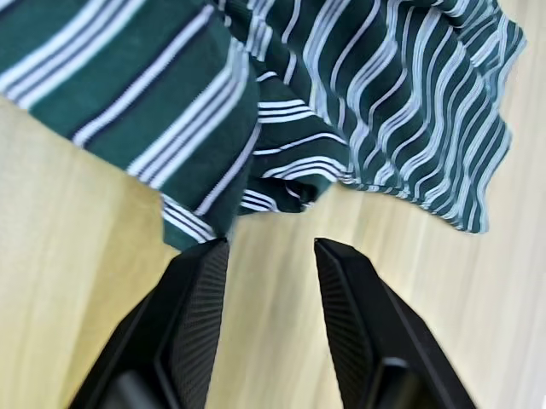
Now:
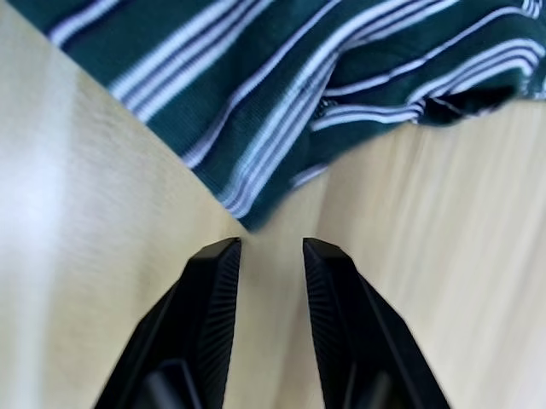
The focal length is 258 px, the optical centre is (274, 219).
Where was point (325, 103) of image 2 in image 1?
moved
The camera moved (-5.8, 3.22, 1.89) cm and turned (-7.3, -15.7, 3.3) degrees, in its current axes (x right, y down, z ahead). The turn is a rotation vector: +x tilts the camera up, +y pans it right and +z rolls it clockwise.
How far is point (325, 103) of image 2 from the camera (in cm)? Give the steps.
In image 1: it moved, so can't triangulate
Depth ≈ 9.8 cm
